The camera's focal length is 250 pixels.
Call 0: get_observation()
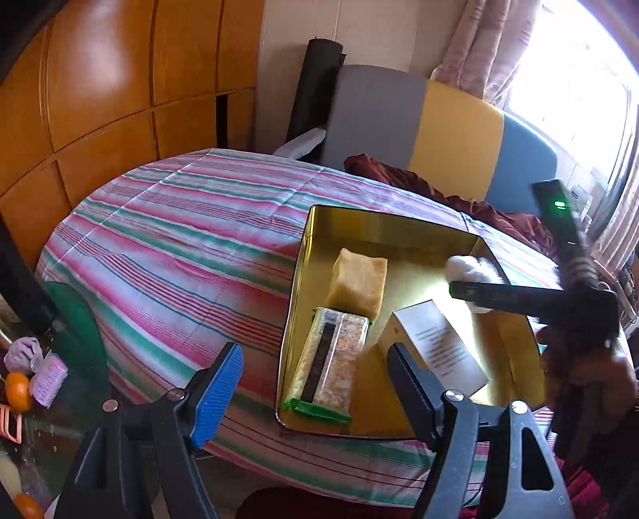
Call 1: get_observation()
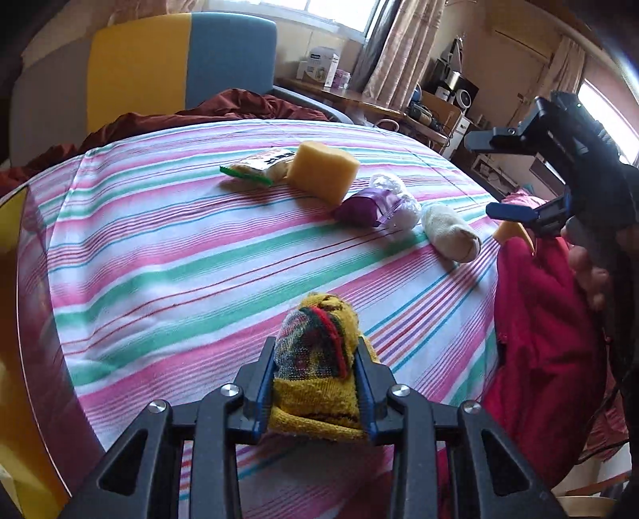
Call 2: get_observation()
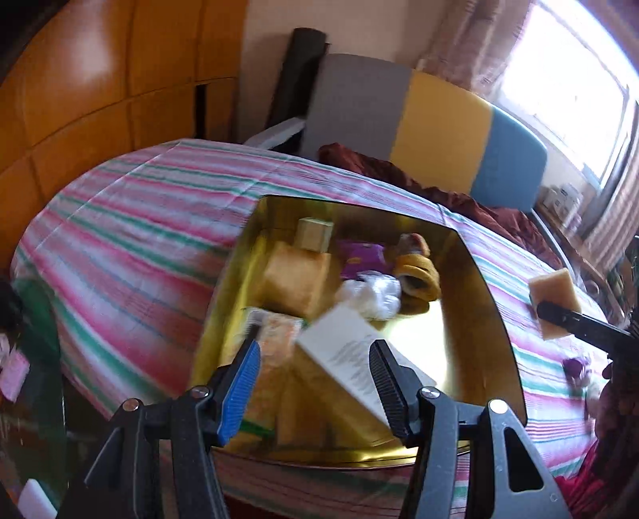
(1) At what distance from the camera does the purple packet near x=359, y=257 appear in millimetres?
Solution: about 269 mm
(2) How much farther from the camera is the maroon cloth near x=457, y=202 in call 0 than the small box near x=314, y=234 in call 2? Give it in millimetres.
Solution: 273 mm
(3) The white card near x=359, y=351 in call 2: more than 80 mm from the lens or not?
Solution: yes
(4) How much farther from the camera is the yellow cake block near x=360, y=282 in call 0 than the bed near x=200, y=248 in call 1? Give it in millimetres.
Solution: 87 mm
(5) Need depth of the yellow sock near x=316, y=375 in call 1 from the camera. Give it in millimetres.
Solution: about 88 mm
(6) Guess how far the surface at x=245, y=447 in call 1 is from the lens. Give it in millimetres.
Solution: about 96 mm
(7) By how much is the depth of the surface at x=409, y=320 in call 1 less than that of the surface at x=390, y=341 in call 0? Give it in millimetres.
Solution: 35 mm
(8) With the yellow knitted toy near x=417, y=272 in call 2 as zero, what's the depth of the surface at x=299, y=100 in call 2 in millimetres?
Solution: about 624 mm
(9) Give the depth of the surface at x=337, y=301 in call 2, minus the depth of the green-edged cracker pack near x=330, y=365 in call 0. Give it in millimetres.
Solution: 37 mm
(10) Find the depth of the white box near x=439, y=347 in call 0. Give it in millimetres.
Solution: about 173 mm
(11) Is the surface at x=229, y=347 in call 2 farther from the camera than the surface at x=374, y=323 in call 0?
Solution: no
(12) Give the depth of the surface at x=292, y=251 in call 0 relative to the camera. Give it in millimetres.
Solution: about 329 mm
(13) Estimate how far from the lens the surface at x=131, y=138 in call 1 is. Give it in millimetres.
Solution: about 272 mm
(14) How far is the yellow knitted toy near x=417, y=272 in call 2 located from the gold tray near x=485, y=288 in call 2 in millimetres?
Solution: about 88 mm
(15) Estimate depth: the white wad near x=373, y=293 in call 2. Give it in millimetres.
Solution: about 224 mm
